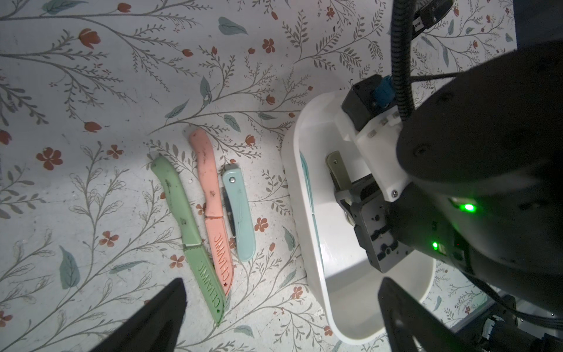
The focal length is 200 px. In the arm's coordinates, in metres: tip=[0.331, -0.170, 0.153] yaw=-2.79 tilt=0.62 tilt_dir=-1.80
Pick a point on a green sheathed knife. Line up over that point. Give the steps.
Green sheathed knife: at (185, 219)
Spot straight below the gripper: (238, 230)
Gap right in the image: about -0.051 m
Gap up in the image: about 0.014 m
Image right, in the arm's axes = (cos(yaw), sin(yaw)) = (cos(-2.79), sin(-2.79)) = (-0.939, -0.344)
Image up, in the arm's axes = (-sin(yaw), cos(yaw)) = (0.344, -0.939)
Move = gap right * image right + gap up * image up = -0.051 * (-0.939, -0.344) + 0.014 * (0.344, -0.939) = (0.053, 0.004) m
New position = tip + move = (0.331, -0.170) + (0.053, 0.004) = (0.384, -0.166) m
Length of the move = sqrt(0.053^2 + 0.004^2) = 0.053 m
Lined up before the move (within 0.02 m)? 0.053 >= 0.02, so no
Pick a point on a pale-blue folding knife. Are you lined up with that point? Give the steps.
Pale-blue folding knife: at (237, 213)
Spot straight below the gripper: (238, 230)
Gap right in the image: about 0.000 m
Gap up in the image: about 0.017 m
Image right, in the arm's axes = (cos(yaw), sin(yaw)) = (cos(-2.79), sin(-2.79)) = (-0.939, -0.344)
Image up, in the arm's axes = (-sin(yaw), cos(yaw)) = (0.344, -0.939)
Move = gap right * image right + gap up * image up = 0.000 * (-0.939, -0.344) + 0.017 * (0.344, -0.939) = (0.006, -0.016) m
New position = tip + move = (0.331, -0.170) + (0.006, -0.016) = (0.337, -0.186) m
Length of the move = sqrt(0.006^2 + (-0.016)^2) = 0.017 m
Lined up (within 0.02 m)? 0.017 < 0.02, so yes
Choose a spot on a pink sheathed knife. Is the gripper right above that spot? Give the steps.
Pink sheathed knife: at (210, 195)
Spot straight below the gripper: (238, 230)
Gap right in the image: about -0.029 m
Gap up in the image: about 0.036 m
Image right, in the arm's axes = (cos(yaw), sin(yaw)) = (cos(-2.79), sin(-2.79)) = (-0.939, -0.344)
Image up, in the arm's axes = (-sin(yaw), cos(yaw)) = (0.344, -0.939)
Move = gap right * image right + gap up * image up = -0.029 * (-0.939, -0.344) + 0.036 * (0.344, -0.939) = (0.040, -0.024) m
New position = tip + move = (0.331, -0.170) + (0.040, -0.024) = (0.371, -0.194) m
Length of the move = sqrt(0.040^2 + (-0.024)^2) = 0.047 m
Lined up (within 0.02 m)? 0.047 >= 0.02, so no
